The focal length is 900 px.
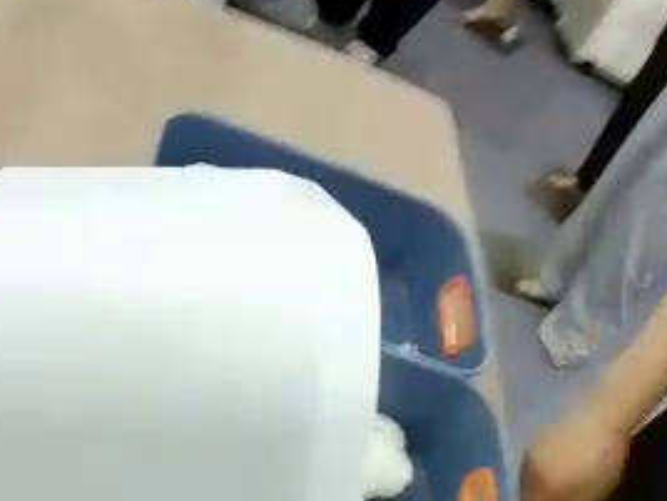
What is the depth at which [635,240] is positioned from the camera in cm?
217.4

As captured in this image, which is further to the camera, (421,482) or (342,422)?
(421,482)

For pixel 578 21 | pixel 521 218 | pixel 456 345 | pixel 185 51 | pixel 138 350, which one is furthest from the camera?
pixel 578 21

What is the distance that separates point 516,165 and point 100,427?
300.8 cm

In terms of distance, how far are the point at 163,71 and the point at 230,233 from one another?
88.4cm

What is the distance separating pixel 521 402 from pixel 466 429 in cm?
159.2

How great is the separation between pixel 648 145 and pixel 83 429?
2.204m

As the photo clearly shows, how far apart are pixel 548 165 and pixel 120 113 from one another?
8.116ft

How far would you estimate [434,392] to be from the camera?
0.634 m

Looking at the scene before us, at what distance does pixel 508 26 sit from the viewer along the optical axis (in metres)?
3.784

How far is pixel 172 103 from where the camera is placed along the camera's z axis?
2.931ft

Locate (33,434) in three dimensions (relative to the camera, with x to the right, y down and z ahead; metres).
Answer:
(-0.027, 0.016, 0.077)

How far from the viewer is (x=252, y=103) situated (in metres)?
0.960

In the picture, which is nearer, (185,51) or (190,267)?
(190,267)

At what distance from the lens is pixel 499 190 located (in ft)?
9.215

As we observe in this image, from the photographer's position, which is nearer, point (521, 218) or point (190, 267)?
point (190, 267)

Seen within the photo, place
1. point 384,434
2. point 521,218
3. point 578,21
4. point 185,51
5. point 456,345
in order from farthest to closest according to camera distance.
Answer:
point 578,21, point 521,218, point 185,51, point 456,345, point 384,434

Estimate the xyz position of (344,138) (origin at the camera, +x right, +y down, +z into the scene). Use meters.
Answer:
(0.014, -0.122, 0.984)

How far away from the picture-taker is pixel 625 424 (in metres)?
0.717

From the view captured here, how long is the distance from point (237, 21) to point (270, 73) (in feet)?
0.367

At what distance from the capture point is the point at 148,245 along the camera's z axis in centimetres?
8.1

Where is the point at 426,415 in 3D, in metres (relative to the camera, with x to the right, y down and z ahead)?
(0.069, 0.118, 0.649)

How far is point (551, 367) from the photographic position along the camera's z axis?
7.601 ft
